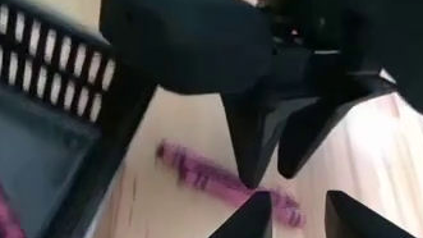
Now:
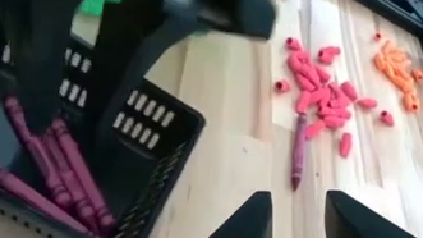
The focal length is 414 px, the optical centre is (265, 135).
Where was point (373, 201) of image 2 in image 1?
[391, 139]
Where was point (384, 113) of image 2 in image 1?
hidden
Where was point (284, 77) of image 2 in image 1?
out of view
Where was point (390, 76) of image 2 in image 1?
out of view
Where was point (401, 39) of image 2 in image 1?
out of view
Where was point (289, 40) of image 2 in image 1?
out of view
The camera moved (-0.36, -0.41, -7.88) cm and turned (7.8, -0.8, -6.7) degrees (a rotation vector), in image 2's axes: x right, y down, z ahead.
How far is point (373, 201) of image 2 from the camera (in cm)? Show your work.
Match in image 1: (391, 139)
Lens distortion: small
Corrected for the turn = (391, 139) rotated by (-7.8, 0.8, 6.7) degrees = (394, 211)
Shift in x = 394 - 373 = 21 px
Pixels from centre = 394 - 265 = 129 px
Depth = (focal length * move right - pixels from centre * move ahead) / shift = (414 * (-0.36) - 129 * (-7.88)) / 21 = (-149.04 - (-1016.52)) / 21 = 867.48 / 21 = 41.3 cm
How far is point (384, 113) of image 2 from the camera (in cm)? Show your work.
Match in image 1: hidden, so can't triangulate
Depth ≈ 50.6 cm
